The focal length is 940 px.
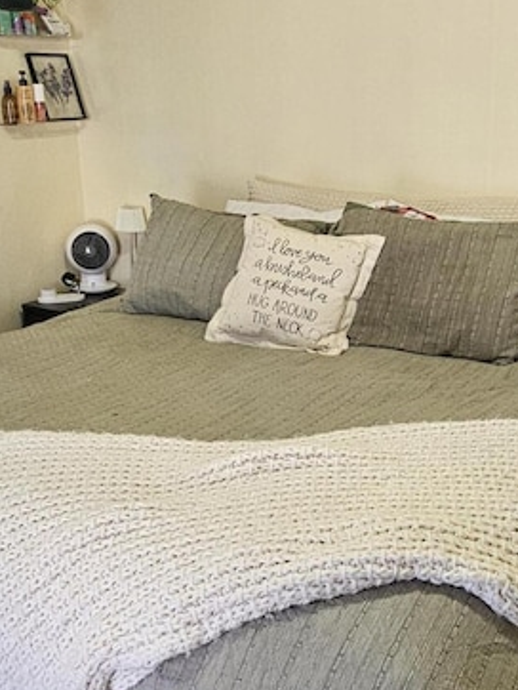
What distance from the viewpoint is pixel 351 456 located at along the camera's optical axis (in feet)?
5.64

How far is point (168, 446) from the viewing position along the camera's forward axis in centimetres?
182

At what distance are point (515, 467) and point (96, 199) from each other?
2.62 metres

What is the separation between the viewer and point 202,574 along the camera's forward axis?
4.52 ft

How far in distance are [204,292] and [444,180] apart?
89 centimetres

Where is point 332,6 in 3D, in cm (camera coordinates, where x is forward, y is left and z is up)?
(316, -25, 111)

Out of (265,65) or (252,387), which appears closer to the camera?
(252,387)

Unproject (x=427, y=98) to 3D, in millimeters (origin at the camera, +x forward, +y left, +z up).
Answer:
(3051, -551, 794)

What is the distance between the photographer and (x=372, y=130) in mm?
3174

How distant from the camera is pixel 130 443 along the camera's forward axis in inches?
72.2

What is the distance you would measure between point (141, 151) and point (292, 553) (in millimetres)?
2596

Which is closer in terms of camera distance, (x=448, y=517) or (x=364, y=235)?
(x=448, y=517)

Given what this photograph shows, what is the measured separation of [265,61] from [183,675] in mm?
2465

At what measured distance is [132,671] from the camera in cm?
136

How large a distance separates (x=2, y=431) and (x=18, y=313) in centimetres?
178

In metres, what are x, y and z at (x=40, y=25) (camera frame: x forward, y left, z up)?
(3.52, 0.77, 1.14)

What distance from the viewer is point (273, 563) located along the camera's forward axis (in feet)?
4.48

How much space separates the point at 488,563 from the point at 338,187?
6.95 ft

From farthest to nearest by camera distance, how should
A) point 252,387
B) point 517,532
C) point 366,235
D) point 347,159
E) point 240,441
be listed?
point 347,159 → point 366,235 → point 252,387 → point 240,441 → point 517,532

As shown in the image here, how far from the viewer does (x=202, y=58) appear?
3.46 m

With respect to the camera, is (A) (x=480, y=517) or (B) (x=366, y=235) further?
(B) (x=366, y=235)

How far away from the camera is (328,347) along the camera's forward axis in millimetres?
2578

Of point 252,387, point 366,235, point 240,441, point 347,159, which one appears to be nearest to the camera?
point 240,441
